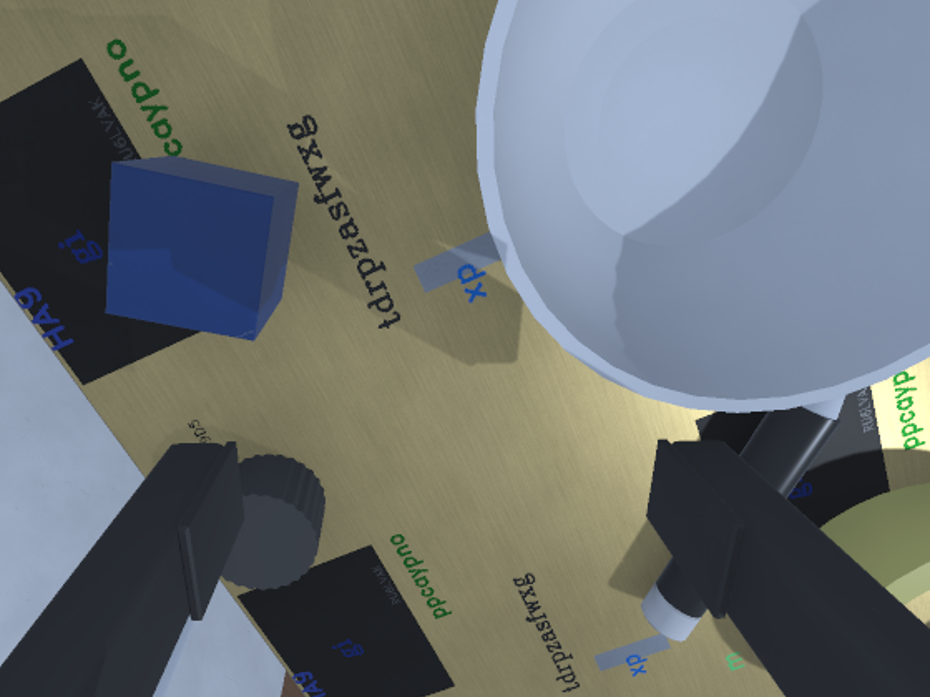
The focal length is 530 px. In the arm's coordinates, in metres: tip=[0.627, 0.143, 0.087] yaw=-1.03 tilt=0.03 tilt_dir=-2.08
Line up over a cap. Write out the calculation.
Cap: at (276, 523)
Where the gripper would land: (433, 400)
Error right in the image ≈ -0.044 m
Error up in the image ≈ -0.027 m
Image right, in the arm's axes = (cos(yaw), sin(yaw)) = (cos(-1.03), sin(-1.03)) = (0.515, -0.857)
Image up, in the arm's axes = (-sin(yaw), cos(yaw)) = (0.857, 0.515)
Move = error right · image right + error up · image up = -0.044 · (0.515, -0.857) + (-0.027) · (0.857, 0.515) = (-0.046, 0.024) m
New position = tip + move = (0.627, 0.143) + (-0.046, 0.024) = (0.581, 0.167) m
Length of the move = √((-0.046)² + 0.024²) = 0.052 m
Lined up to begin with (within 0.02 m)? 0.052 ≥ 0.02, so no
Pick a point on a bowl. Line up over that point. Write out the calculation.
Bowl: at (716, 150)
Where the gripper would land: (433, 400)
Error right in the image ≈ 0.069 m
Error up in the image ≈ 0.070 m
Image right, in the arm's axes = (cos(yaw), sin(yaw)) = (cos(-1.03), sin(-1.03)) = (0.515, -0.857)
Image up, in the arm's axes = (-sin(yaw), cos(yaw)) = (0.857, 0.515)
Move = error right · image right + error up · image up = 0.069 · (0.515, -0.857) + 0.070 · (0.857, 0.515) = (0.096, -0.023) m
New position = tip + move = (0.627, 0.143) + (0.096, -0.023) = (0.723, 0.120) m
Length of the move = √(0.096² + (-0.023)²) = 0.099 m
Lined up to begin with (within 0.02 m)? 0.099 ≥ 0.02, so no
